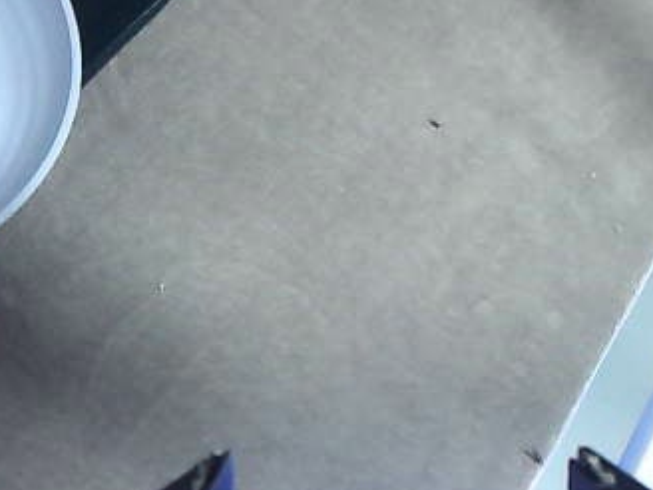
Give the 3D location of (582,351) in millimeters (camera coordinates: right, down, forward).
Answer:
(117, 49, 405)

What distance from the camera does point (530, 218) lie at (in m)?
0.425

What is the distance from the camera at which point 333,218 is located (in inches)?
15.69

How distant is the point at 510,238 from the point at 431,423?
100 mm

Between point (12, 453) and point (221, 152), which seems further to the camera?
point (221, 152)

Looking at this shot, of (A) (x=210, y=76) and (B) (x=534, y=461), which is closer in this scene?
(B) (x=534, y=461)

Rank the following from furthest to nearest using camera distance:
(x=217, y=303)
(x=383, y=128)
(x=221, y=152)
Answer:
(x=383, y=128) → (x=221, y=152) → (x=217, y=303)

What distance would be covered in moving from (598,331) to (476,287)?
63 mm

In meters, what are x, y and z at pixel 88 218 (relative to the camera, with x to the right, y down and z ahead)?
(-0.094, -0.010, 0.371)

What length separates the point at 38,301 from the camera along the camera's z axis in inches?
13.90

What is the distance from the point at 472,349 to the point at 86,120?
0.621 feet

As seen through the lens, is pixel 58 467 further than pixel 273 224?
No

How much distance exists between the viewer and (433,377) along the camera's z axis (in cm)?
38.1

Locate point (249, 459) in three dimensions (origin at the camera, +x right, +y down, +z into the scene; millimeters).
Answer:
(-30, 83, 349)

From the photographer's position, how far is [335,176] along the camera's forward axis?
407 mm

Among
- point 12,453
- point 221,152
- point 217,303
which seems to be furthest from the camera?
point 221,152

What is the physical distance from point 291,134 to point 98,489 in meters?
0.172

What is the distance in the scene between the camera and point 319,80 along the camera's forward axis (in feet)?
1.392

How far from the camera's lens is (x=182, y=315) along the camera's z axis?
36.5cm

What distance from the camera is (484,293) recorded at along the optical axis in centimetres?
40.3

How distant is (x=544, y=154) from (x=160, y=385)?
0.217 m

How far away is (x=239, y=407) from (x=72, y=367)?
6.4 cm

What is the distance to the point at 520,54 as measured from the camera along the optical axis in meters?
0.460
